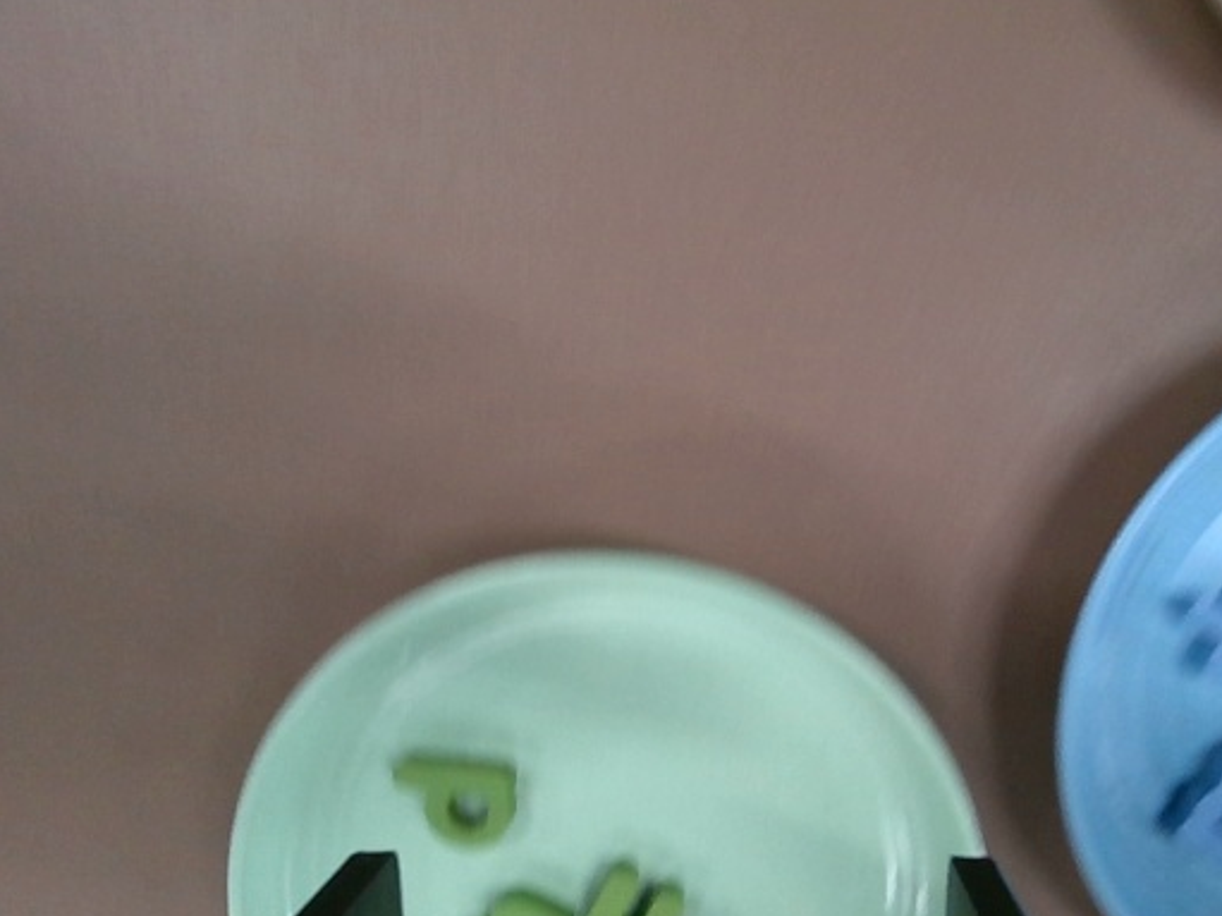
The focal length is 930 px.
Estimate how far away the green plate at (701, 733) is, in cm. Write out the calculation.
Actual span ~ 19.0 cm
Opposite edges: (235, 837), (976, 837)
Apparent span = 976 - 235 = 741 px
Distance = focal length * actual span / apparent span = 930 * 19.0 / 741 = 23.8 cm
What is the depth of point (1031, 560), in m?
0.250
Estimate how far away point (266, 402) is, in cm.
24.2
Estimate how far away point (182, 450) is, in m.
0.245
